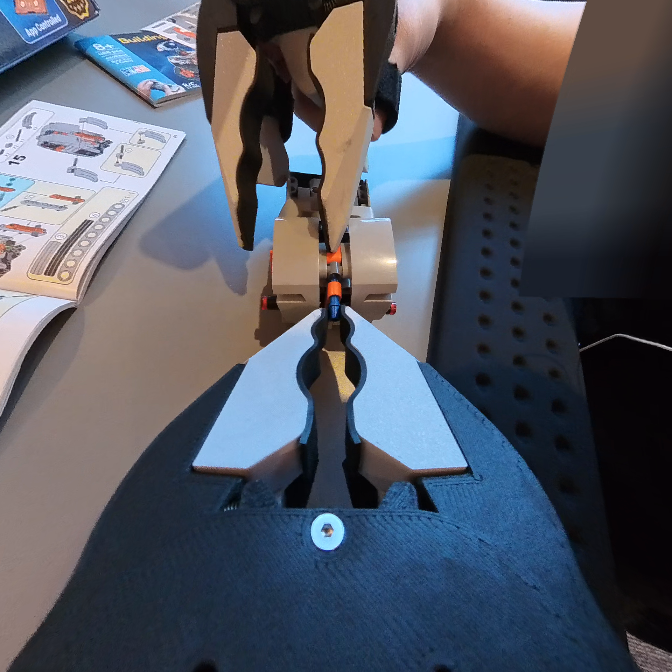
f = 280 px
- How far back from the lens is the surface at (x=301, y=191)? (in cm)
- 18.5 centimetres
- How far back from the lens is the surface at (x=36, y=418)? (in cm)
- 14.0 centimetres
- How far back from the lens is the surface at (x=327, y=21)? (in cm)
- 12.5 centimetres
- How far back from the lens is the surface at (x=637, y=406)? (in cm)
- 17.1 centimetres
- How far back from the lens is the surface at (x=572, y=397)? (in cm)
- 17.0 centimetres
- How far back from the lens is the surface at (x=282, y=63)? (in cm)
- 15.9 centimetres
